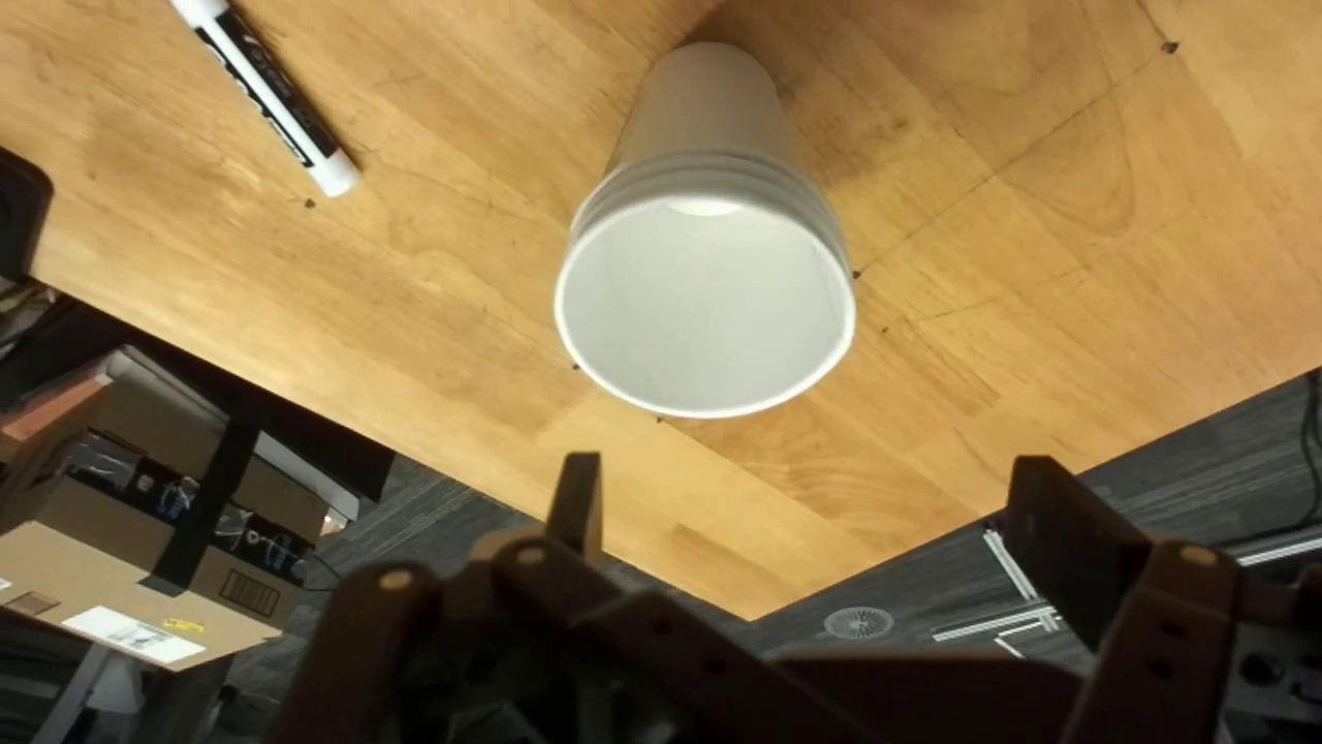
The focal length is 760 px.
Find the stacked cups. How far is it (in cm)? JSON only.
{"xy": [707, 309], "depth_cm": 25.5}
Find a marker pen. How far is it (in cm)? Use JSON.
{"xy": [270, 98], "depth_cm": 31.0}
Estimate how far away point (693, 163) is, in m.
0.210
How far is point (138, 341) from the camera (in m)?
1.020
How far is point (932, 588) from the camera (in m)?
2.300
